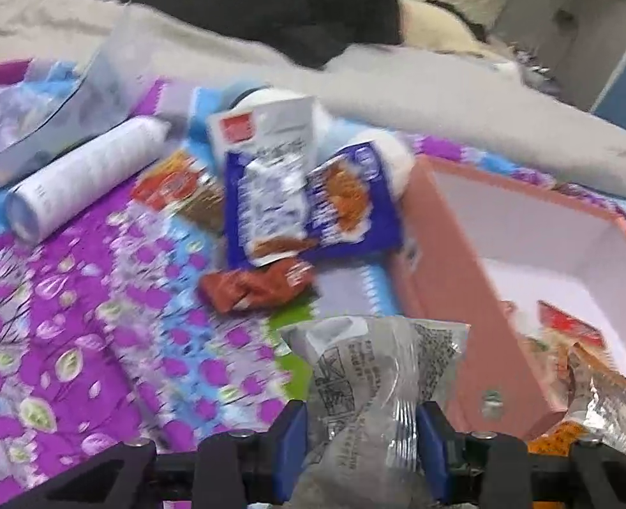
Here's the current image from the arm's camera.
Measured in 3D, the distance from the spot at pixel column 143, row 147 to the grey-silver snack packet at pixel column 371, row 386 is 44 cm.
In this image, the depth of the white tube at pixel column 90, row 181 is roughly 43 cm.
The estimated depth of the pink box at pixel column 441, row 296 from the camera is 40 cm.
The estimated depth of the grey-silver snack packet at pixel column 371, row 386 from the camera is 15 cm.
The floral bedspread at pixel column 46, row 315 is at a depth of 33 cm.
The depth of the grey blanket at pixel column 429, row 92 is 83 cm.
The distance from the camera to the spot at pixel column 447, row 241 comes out to 40 cm.
